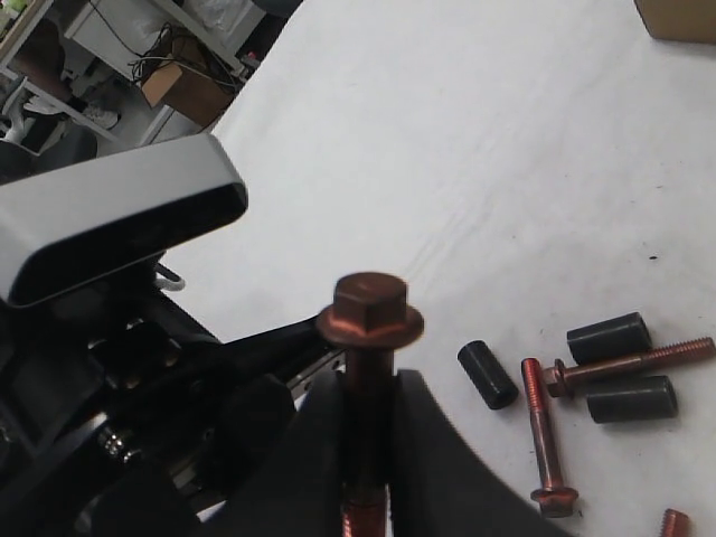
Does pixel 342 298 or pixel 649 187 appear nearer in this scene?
pixel 342 298

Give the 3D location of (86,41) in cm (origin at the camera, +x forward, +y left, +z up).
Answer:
(216.1, 109.3, 78.9)

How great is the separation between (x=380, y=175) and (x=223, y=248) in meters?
0.185

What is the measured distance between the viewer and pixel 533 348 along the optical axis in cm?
29.3

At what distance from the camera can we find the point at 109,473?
0.429 ft

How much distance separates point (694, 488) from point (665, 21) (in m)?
0.245

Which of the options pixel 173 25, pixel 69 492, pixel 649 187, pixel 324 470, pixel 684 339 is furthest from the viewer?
pixel 173 25

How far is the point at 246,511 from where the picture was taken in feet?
0.225

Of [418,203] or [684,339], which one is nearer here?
[684,339]

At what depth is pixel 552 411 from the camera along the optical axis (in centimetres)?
27.3

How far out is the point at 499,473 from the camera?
27.5 cm

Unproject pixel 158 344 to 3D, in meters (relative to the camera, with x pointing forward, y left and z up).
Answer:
(0.156, 0.059, -0.029)

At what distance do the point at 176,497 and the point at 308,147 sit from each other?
410 millimetres

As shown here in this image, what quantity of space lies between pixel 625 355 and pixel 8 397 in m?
0.247

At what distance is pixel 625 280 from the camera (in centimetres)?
27.9

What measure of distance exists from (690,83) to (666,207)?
3.07 inches

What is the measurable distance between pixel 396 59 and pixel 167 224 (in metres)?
0.374

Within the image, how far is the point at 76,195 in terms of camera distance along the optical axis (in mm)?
143

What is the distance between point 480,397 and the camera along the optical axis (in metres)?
0.298

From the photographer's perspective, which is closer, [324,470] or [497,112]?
[324,470]

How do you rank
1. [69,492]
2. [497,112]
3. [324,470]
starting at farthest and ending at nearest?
1. [497,112]
2. [69,492]
3. [324,470]

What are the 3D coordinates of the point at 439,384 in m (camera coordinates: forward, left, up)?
(0.317, -0.043, -0.082)

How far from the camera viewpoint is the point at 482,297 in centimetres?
32.5
